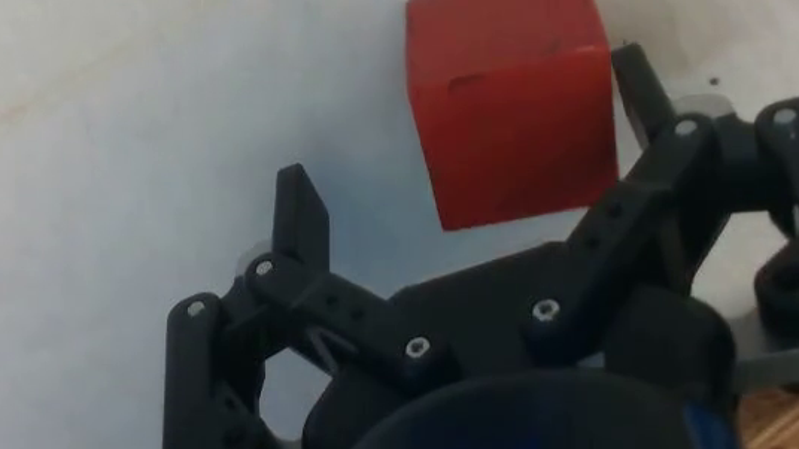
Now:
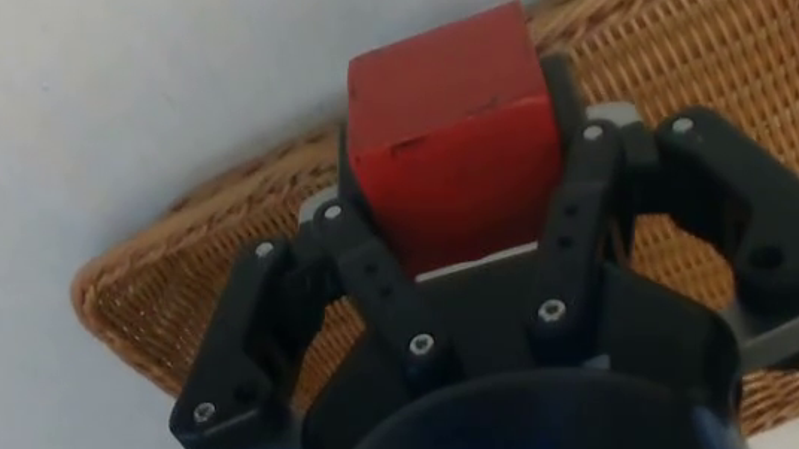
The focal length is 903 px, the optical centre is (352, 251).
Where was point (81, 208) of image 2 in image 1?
out of view
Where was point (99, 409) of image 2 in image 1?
out of view
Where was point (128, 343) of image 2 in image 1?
out of view
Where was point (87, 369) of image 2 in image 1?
out of view
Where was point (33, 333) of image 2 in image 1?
out of view
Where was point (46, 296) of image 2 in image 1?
out of view
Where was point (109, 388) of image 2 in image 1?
out of view
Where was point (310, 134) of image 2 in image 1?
out of view
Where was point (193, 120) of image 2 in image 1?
out of view
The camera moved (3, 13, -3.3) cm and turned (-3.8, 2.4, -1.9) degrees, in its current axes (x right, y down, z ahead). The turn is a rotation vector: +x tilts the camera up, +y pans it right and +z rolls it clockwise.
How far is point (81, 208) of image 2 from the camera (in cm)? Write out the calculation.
Match in image 1: out of view, so can't triangulate
Estimated depth: about 48.8 cm
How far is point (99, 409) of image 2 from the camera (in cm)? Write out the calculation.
Match in image 1: out of view, so can't triangulate
Estimated depth: about 62.0 cm
